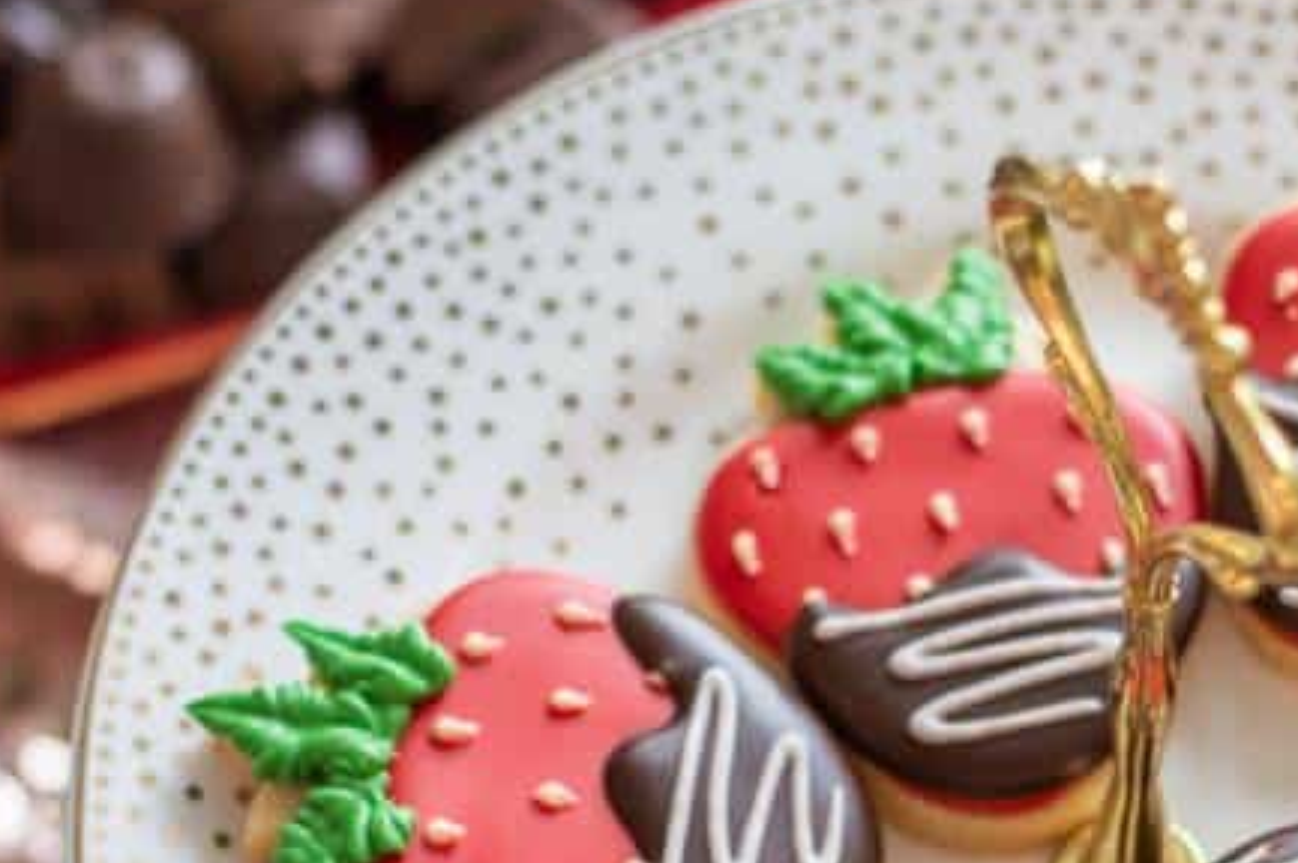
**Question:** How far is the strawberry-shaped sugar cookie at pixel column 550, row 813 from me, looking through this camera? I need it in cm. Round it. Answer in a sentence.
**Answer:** The strawberry-shaped sugar cookie at pixel column 550, row 813 is at a depth of 62 cm.

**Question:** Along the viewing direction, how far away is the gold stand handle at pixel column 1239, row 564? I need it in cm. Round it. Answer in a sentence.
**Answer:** In camera coordinates, the gold stand handle at pixel column 1239, row 564 has a depth of 57 cm.

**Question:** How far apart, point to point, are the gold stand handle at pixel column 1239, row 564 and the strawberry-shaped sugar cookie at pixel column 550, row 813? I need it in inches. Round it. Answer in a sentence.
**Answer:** Between the gold stand handle at pixel column 1239, row 564 and the strawberry-shaped sugar cookie at pixel column 550, row 813, the distance is 4 in.

